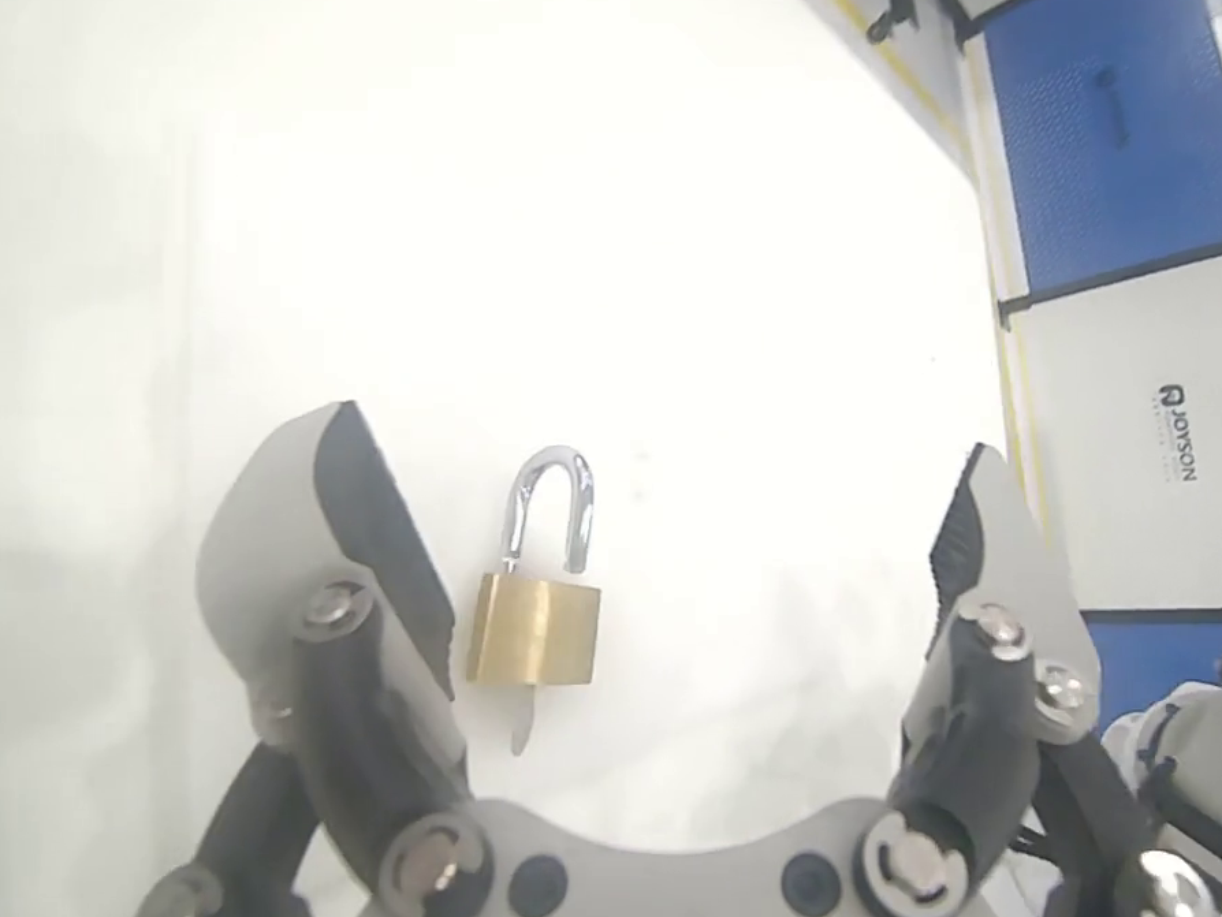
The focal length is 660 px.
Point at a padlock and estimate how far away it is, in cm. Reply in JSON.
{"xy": [532, 626], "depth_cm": 20.1}
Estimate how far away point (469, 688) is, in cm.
20.4
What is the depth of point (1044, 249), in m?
2.975
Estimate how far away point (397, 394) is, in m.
0.198
